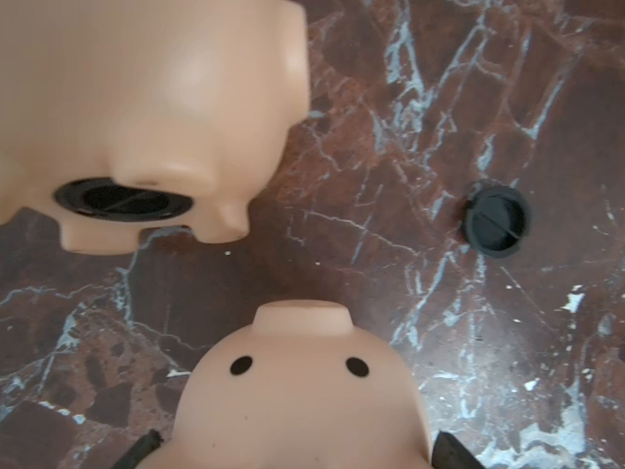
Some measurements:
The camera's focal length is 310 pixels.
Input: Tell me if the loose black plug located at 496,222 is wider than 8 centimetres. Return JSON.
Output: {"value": false}
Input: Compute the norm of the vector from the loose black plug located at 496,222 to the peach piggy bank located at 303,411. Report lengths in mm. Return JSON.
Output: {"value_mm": 149}
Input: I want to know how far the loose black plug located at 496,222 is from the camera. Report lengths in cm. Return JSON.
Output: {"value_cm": 16.9}
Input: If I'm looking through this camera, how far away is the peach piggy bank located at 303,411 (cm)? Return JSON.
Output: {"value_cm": 8.5}
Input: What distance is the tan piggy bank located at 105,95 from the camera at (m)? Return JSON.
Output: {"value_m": 0.073}
